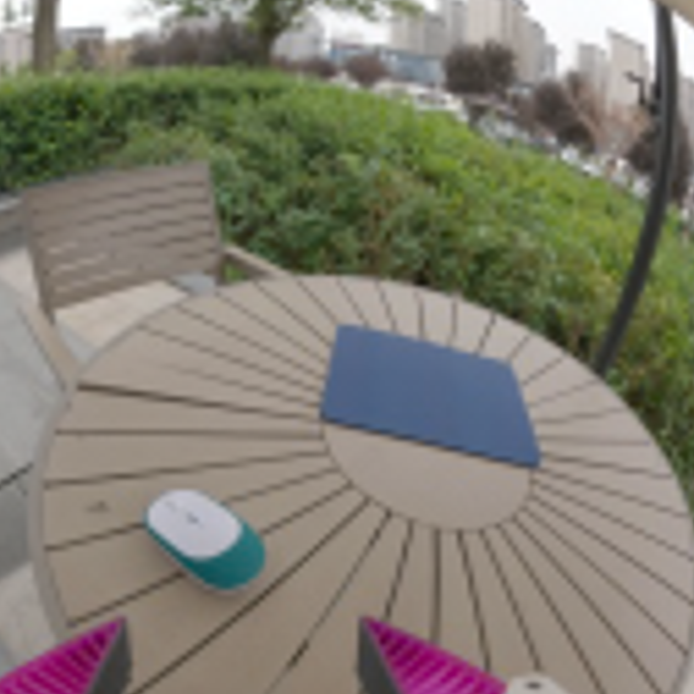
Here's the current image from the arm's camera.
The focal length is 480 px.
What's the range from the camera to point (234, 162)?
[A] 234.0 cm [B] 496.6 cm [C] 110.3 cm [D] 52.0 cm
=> A
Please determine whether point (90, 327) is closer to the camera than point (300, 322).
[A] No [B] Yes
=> A
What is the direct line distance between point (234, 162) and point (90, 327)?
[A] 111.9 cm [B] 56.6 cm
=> A
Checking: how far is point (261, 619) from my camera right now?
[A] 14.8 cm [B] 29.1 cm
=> B
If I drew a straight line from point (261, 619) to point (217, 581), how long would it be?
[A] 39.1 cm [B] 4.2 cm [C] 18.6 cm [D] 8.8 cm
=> B
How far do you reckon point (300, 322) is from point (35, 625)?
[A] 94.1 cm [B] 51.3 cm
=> A
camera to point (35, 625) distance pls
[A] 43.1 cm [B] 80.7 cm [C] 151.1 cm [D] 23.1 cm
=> B
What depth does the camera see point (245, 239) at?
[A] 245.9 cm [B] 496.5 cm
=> A
